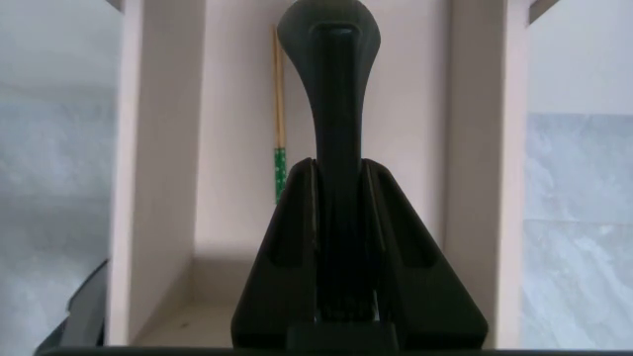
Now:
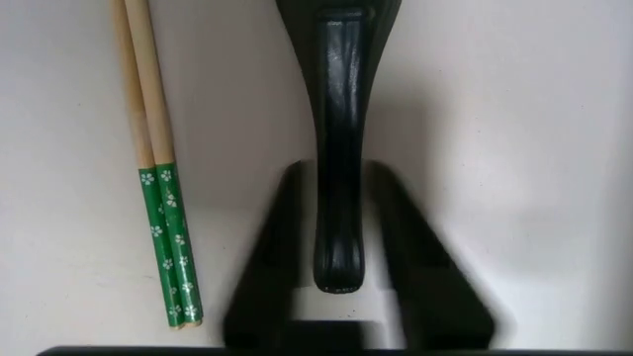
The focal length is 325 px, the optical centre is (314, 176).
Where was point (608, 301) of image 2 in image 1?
[430, 199]
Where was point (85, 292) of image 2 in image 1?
[252, 189]
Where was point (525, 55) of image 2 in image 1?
[394, 119]
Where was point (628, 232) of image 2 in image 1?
[432, 174]
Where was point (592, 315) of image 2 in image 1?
[425, 205]
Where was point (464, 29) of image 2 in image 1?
[376, 111]
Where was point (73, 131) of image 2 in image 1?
[260, 135]
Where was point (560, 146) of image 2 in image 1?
[407, 145]
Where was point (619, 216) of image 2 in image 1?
[428, 168]
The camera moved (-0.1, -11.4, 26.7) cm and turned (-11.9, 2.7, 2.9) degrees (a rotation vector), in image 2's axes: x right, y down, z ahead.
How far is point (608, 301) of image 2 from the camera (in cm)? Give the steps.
Match in image 1: (430, 199)
Lens distortion: small
Without the rotation = (430, 199) rotated by (11.9, -2.7, -2.9) degrees = (413, 126)
Disparity in x = 413 - 608 = -195 px
Pixels from centre = 413 - 314 = 99 px
Depth = (focal length * move right - pixels from centre * move ahead) / disparity = (325 * (-0.1) - 99 * 26.7) / (-195) = (-32.5 - 2643.3) / (-195) = -2675.8 / (-195) = 13.7 cm
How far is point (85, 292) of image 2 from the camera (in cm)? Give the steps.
Match in image 1: (252, 189)
Lens distortion: small
Without the rotation = (252, 189) rotated by (11.9, -2.7, -2.9) degrees = (234, 124)
Disparity in y = 124 - 292 = -168 px
Pixels from centre = 124 - 176 = -52 px
Depth = (focal length * move down - pixels from centre * move ahead) / disparity = (325 * (-11.4) - (-52) * 26.7) / (-168) = (-3705 - (-1388.4)) / (-168) = -2316.6 / (-168) = 13.8 cm
